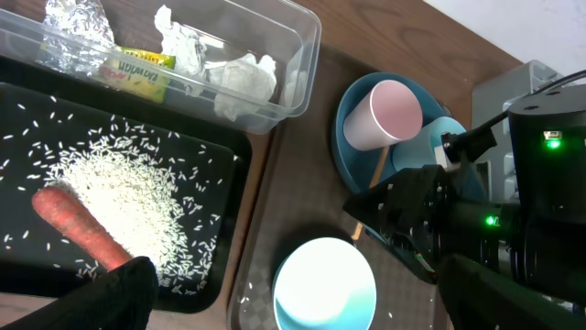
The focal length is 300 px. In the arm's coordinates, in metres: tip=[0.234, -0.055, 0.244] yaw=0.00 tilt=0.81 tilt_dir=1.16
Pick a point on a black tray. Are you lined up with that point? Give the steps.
Black tray: at (206, 234)
Where the gripper would land if lowered straight down: (202, 252)
Gap right in the picture ~ 0.003 m
Gap up in the picture ~ 0.020 m
Picture right, in the arm's axes = (cos(yaw), sin(yaw)) = (cos(0.00), sin(0.00)) = (1.000, 0.000)
Picture up, in the arm's axes = (-sin(yaw), cos(yaw)) = (0.000, 1.000)
Move = gap right * picture right + gap up * picture up = 0.003 * (1.000, 0.000) + 0.020 * (0.000, 1.000) = (0.003, 0.020) m
Target = tip + move = (0.234, -0.055) + (0.003, 0.020) = (0.237, -0.035) m
Length of the move = sqrt(0.003**2 + 0.020**2) = 0.02022 m
Lined up (within 0.02 m)? 0.02022 >= 0.02, so no
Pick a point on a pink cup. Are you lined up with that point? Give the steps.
Pink cup: at (389, 115)
Where the gripper would land if lowered straight down: (202, 252)
Gap right in the picture ~ 0.189 m
Gap up in the picture ~ 0.158 m
Picture right, in the arm's axes = (cos(yaw), sin(yaw)) = (cos(0.00), sin(0.00)) = (1.000, 0.000)
Picture up, in the arm's axes = (-sin(yaw), cos(yaw)) = (0.000, 1.000)
Move = gap right * picture right + gap up * picture up = 0.189 * (1.000, 0.000) + 0.158 * (0.000, 1.000) = (0.189, 0.158) m
Target = tip + move = (0.234, -0.055) + (0.189, 0.158) = (0.423, 0.103) m
Length of the move = sqrt(0.189**2 + 0.158**2) = 0.246 m
Lined up (within 0.02 m)? 0.246 >= 0.02, so no
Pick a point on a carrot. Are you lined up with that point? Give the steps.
Carrot: at (79, 225)
Where the gripper would land if lowered straight down: (202, 252)
Gap right in the picture ~ -0.112 m
Gap up in the picture ~ 0.024 m
Picture right, in the arm's axes = (cos(yaw), sin(yaw)) = (cos(0.00), sin(0.00)) = (1.000, 0.000)
Picture up, in the arm's axes = (-sin(yaw), cos(yaw)) = (0.000, 1.000)
Move = gap right * picture right + gap up * picture up = -0.112 * (1.000, 0.000) + 0.024 * (0.000, 1.000) = (-0.112, 0.024) m
Target = tip + move = (0.234, -0.055) + (-0.112, 0.024) = (0.122, -0.031) m
Length of the move = sqrt((-0.112)**2 + 0.024**2) = 0.115 m
Lined up (within 0.02 m)? 0.115 >= 0.02, so no
